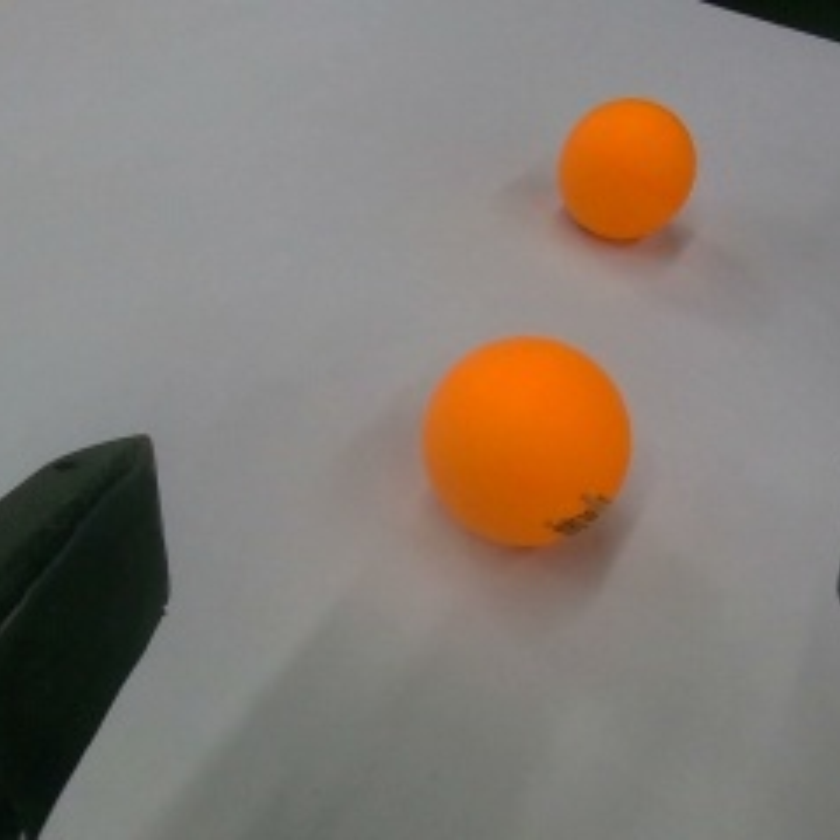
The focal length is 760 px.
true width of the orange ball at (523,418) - 3.7 cm
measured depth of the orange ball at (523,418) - 13.1 cm
